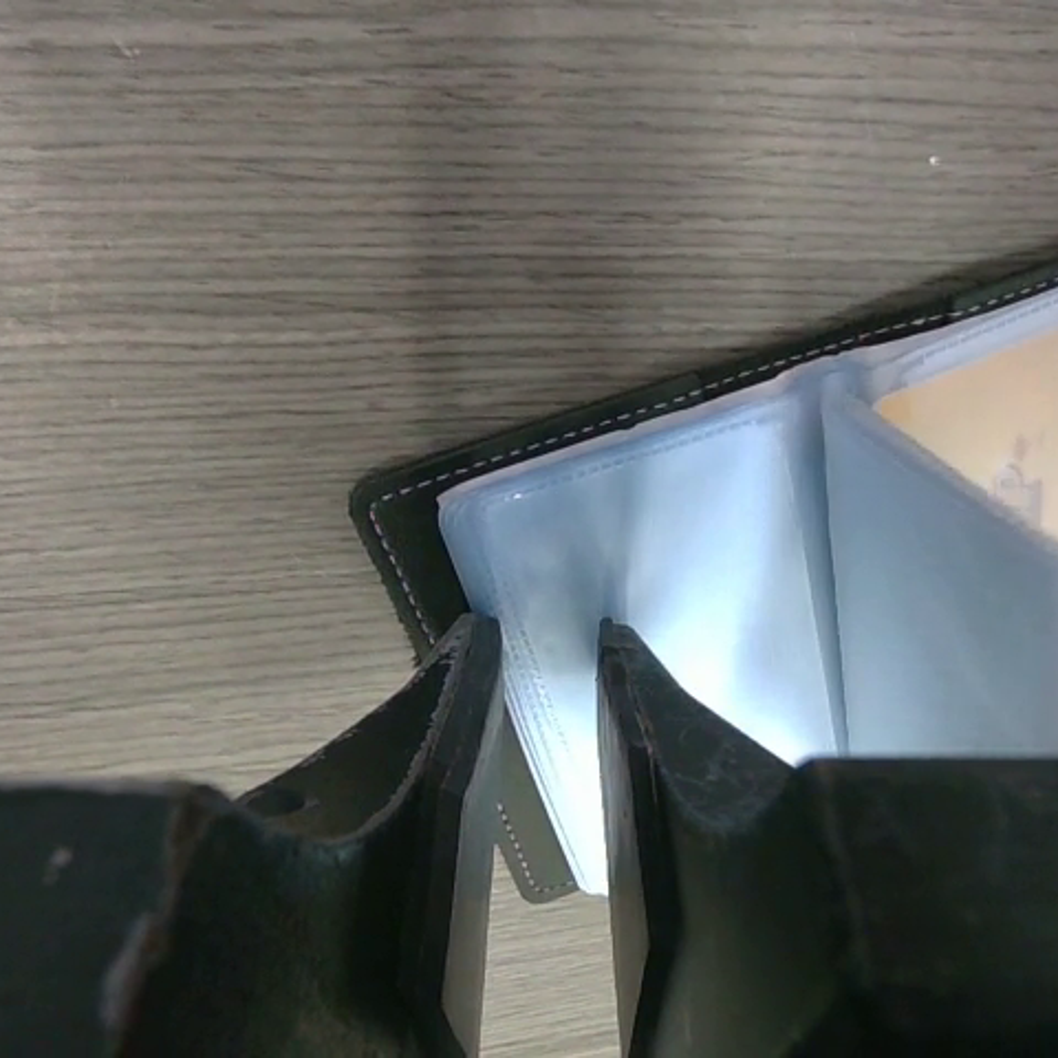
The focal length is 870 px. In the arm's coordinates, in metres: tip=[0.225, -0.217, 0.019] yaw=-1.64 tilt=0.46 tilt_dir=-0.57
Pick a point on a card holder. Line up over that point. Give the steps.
Card holder: at (395, 505)
Where the gripper would land: (546, 639)
Offset right in the image ≈ -0.023 m
Offset up in the image ≈ 0.026 m
Image right, in the arm's axes = (cos(yaw), sin(yaw)) = (cos(-1.64), sin(-1.64)) = (-0.069, -0.998)
Image up, in the arm's axes = (-sin(yaw), cos(yaw)) = (0.998, -0.069)
Move = offset right × image right + offset up × image up = -0.023 × (-0.069, -0.998) + 0.026 × (0.998, -0.069) = (0.028, 0.021) m
New position = tip + move = (0.225, -0.217) + (0.028, 0.021) = (0.253, -0.196) m
Distance to move = √(0.028² + 0.021²) = 0.035 m
Lined up already (within 0.02 m)? 0.035 ≥ 0.02, so no
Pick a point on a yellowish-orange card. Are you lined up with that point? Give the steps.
Yellowish-orange card: at (1045, 419)
Where the gripper would land: (546, 639)
Offset right in the image ≈ 0.088 m
Offset up in the image ≈ 0.035 m
Image right, in the arm's axes = (cos(yaw), sin(yaw)) = (cos(-1.64), sin(-1.64)) = (-0.069, -0.998)
Image up, in the arm's axes = (-sin(yaw), cos(yaw)) = (0.998, -0.069)
Move = offset right × image right + offset up × image up = 0.088 × (-0.069, -0.998) + 0.035 × (0.998, -0.069) = (0.029, -0.090) m
New position = tip + move = (0.225, -0.217) + (0.029, -0.090) = (0.254, -0.307) m
Distance to move = √(0.029² + (-0.090)²) = 0.095 m
Lined up (within 0.02 m)? 0.095 ≥ 0.02, so no
